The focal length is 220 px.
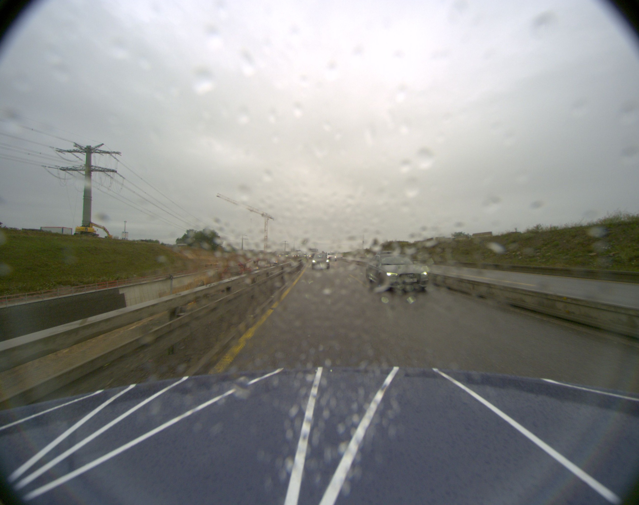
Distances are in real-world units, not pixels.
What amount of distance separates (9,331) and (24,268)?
535 inches

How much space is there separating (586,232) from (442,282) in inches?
813

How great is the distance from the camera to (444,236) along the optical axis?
48.5m

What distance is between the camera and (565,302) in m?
6.69

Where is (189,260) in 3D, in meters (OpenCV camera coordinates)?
(-46.44, 2.03, 79.23)

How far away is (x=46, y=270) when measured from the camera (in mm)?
37452

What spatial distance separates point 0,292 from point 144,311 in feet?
59.5

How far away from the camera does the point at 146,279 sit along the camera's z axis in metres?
49.6

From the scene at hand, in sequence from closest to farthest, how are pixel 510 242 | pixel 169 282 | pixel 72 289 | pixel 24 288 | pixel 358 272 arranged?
pixel 358 272 < pixel 510 242 < pixel 24 288 < pixel 72 289 < pixel 169 282

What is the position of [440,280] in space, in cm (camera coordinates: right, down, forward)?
(512, 108, 960)

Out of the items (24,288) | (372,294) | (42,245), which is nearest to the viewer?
(372,294)

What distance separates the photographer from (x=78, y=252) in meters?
46.3

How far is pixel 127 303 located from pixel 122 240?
1318 inches

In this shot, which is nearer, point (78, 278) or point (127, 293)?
point (78, 278)

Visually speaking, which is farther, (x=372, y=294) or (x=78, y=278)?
(x=78, y=278)

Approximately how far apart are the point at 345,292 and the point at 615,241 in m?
22.3

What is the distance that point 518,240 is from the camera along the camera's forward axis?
83.9 feet

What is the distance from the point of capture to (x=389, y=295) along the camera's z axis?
337 inches

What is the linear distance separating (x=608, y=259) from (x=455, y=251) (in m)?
18.6

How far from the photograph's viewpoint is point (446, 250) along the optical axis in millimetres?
36277

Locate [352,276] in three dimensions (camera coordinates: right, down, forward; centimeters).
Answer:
(217, 144, 1539)

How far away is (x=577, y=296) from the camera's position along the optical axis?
7.36 metres

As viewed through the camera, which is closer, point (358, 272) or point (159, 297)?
point (358, 272)
